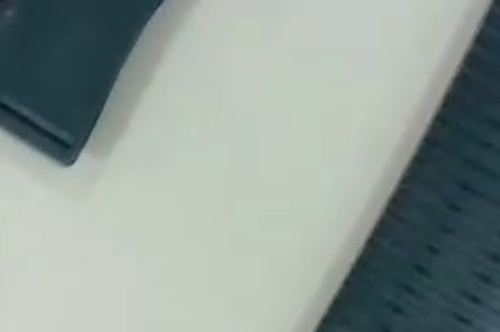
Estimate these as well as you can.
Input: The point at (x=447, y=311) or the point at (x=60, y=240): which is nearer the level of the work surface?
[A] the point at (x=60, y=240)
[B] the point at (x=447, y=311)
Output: A
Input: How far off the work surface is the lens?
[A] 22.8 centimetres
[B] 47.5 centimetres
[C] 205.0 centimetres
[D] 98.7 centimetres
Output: B
